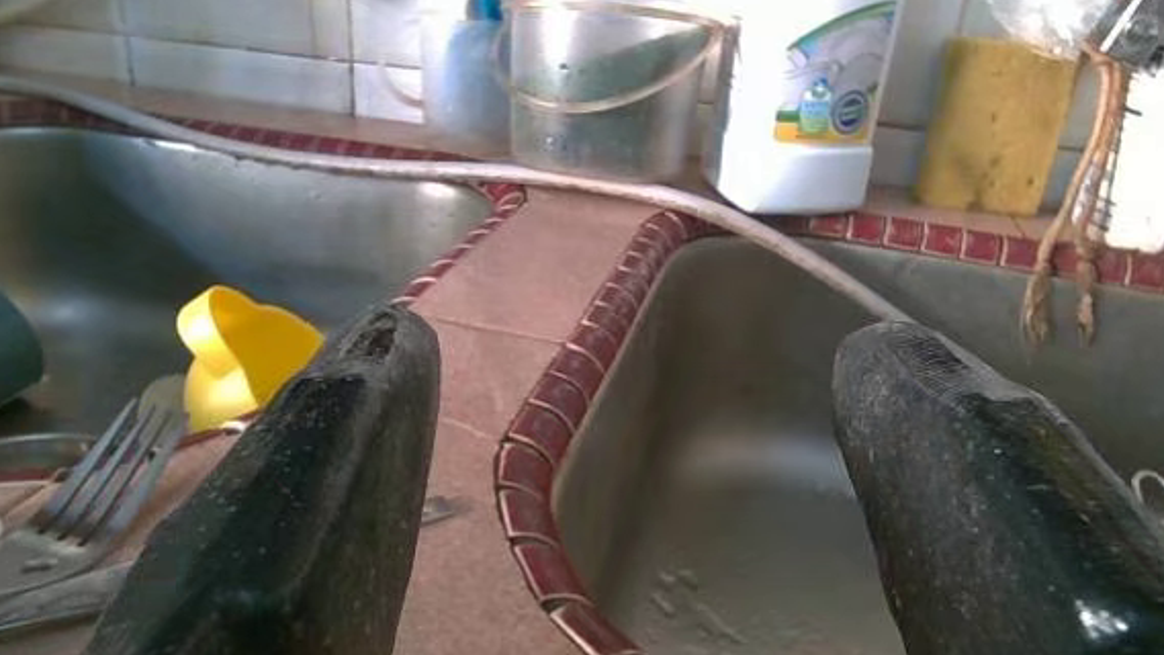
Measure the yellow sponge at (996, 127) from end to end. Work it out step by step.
True span ≈ 8.7 cm
Endpoints: (979, 207), (1015, 43)
Apparent span = √((1015 − 979)² + (207 − 43)²) = 168 px
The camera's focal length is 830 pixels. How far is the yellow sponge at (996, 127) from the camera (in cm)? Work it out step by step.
Distance = focal length × true span ÷ apparent span = 830 × 8.7 ÷ 168 = 43.0 cm
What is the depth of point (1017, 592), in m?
0.061
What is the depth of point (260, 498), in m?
0.062
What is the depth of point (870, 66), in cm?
40.4
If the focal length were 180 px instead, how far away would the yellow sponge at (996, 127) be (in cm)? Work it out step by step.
Distance = focal length × true span ÷ apparent span = 180 × 8.7 ÷ 168 = 9.3 cm
